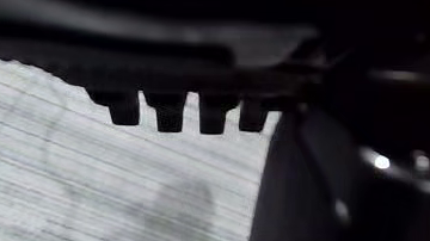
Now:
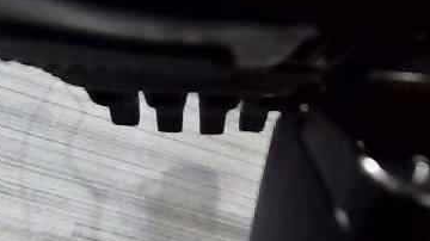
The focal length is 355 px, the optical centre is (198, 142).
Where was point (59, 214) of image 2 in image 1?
[31, 209]
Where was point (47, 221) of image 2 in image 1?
[18, 215]
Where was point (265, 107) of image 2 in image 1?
on the gripper
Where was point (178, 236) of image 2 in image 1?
out of view
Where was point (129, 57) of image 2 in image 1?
on the gripper
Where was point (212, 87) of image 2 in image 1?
on the gripper
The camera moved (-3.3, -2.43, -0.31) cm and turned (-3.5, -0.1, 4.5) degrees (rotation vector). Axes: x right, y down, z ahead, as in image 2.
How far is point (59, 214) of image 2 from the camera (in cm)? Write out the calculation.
Match in image 1: (31, 209)
Lens distortion: small
Without the rotation = (31, 209) rotated by (3.5, 0.1, -4.5) degrees = (38, 199)
Shift in x = 38 - 59 = -21 px
Pixels from centre = 38 - 198 = -160 px
Depth = (focal length · move right - pixels from centre · move ahead) / shift = (355 · (-3.3) - (-160) · (-0.31)) / (-21) = (-1171.5 - 49.6) / (-21) = -1221.1 / (-21) = 58.1 cm
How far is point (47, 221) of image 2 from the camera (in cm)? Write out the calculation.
Match in image 1: (18, 215)
Lens distortion: small
Without the rotation = (18, 215) rotated by (3.5, 0.1, -4.5) degrees = (26, 206)
Shift in x = 26 - 47 = -21 px
Pixels from centre = 26 - 198 = -172 px
Depth = (focal length · move right - pixels from centre · move ahead) / shift = (355 · (-3.3) - (-172) · (-0.31)) / (-21) = (-1171.5 - 53.32) / (-21) = -1224.82 / (-21) = 58.3 cm
